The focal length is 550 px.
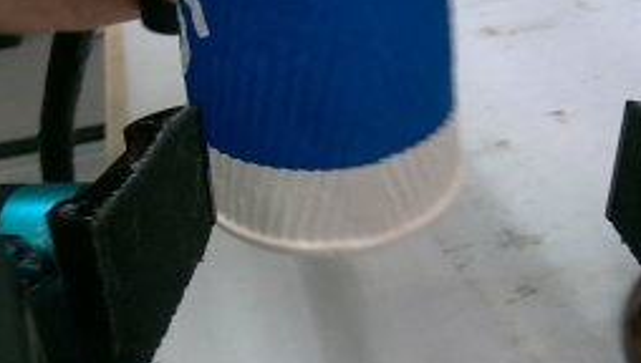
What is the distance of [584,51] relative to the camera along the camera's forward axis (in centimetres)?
39.0

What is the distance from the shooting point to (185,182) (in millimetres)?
97

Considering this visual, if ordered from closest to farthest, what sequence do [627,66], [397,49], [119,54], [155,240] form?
[155,240] → [397,49] → [627,66] → [119,54]

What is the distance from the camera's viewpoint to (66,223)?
2.82 inches

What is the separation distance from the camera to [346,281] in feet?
0.827

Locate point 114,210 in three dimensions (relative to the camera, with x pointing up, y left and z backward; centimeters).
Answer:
(-0.4, 2.7, -7.6)

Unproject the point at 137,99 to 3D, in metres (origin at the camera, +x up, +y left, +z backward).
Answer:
(0.057, 0.126, -0.392)

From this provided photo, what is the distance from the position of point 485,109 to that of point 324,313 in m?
0.181

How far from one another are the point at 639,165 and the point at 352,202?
6.0cm

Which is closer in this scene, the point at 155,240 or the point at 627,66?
the point at 155,240

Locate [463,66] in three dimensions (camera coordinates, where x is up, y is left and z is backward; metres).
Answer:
(0.083, -0.104, -0.388)

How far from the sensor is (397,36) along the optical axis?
4.45 inches

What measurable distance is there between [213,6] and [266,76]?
18 mm

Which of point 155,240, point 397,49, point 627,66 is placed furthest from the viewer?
point 627,66

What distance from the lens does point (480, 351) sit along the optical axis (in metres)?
0.217

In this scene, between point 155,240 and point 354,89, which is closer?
point 155,240

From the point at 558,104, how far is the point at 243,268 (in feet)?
0.734

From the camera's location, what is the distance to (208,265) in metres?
0.269

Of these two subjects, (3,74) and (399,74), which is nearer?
(399,74)

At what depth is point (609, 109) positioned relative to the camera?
0.333 meters

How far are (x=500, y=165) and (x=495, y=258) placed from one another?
0.070 meters

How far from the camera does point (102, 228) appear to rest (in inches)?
2.87
